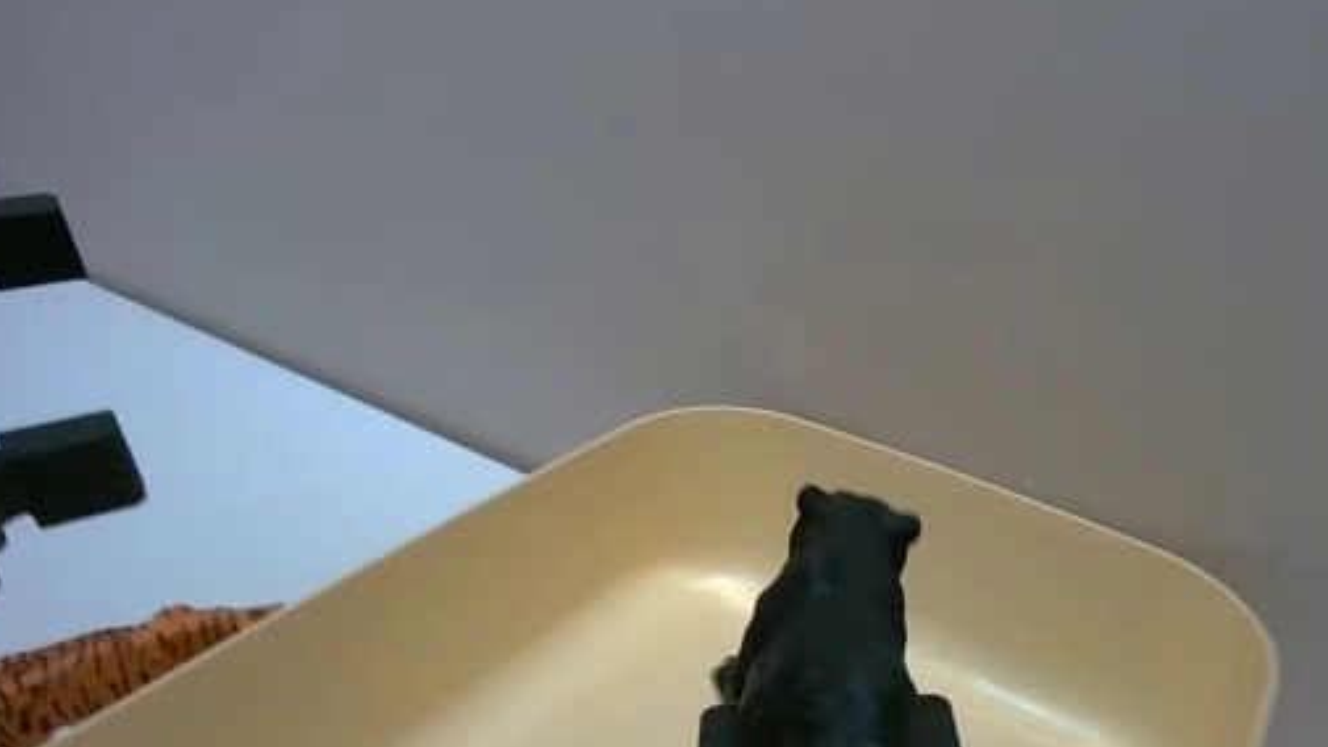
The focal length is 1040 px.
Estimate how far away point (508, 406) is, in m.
0.496
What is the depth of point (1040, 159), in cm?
32.8
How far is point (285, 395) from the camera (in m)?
0.542
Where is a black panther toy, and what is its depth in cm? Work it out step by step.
Location: (837, 632)
Edges: (739, 720), (909, 712)
Span in the image = √((909 - 739)² + (720 - 712)²) = 170 px
Actual span ≈ 2.6 cm
Depth = focal length · actual span / span in the image = 1040 · 2.6 / 170 = 15.9 cm
